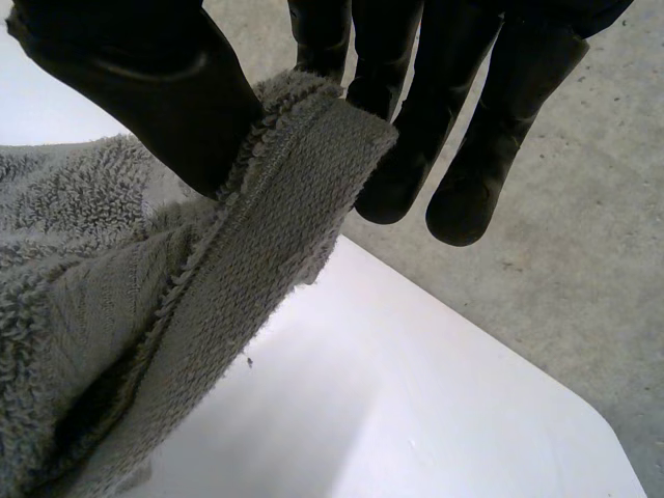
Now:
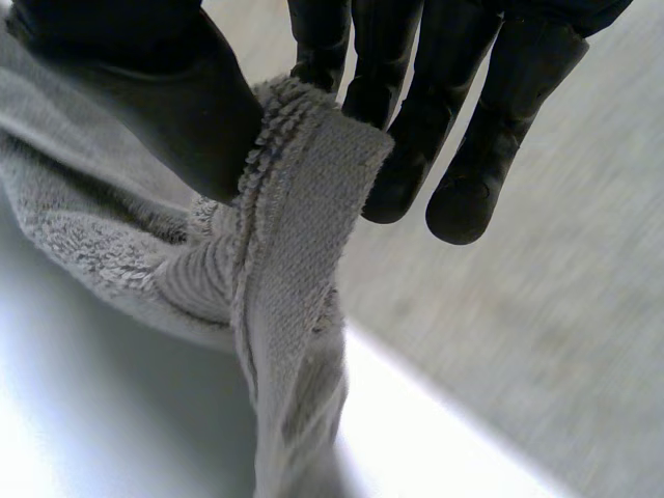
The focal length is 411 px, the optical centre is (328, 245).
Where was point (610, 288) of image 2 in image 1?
[574, 182]
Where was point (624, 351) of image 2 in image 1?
[582, 236]
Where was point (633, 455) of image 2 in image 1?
[581, 322]
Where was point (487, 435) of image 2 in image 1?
[462, 316]
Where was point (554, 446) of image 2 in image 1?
[518, 321]
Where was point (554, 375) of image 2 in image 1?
[521, 261]
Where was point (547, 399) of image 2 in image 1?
[514, 283]
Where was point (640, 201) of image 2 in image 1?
[607, 99]
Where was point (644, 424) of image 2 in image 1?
[593, 296]
